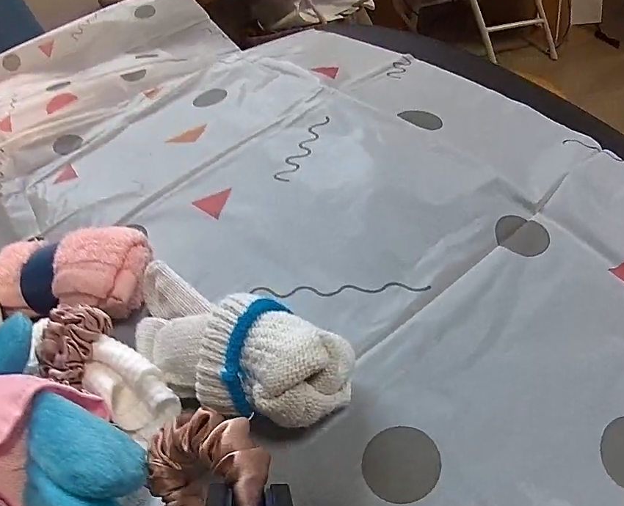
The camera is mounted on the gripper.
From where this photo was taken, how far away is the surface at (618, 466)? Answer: about 13.9 centimetres
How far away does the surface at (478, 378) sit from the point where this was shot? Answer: about 17.7 centimetres
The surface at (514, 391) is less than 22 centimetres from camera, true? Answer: yep
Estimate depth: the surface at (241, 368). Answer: about 15.2 centimetres
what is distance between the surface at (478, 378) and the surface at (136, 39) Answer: about 63.6 centimetres
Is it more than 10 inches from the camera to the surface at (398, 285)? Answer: nope
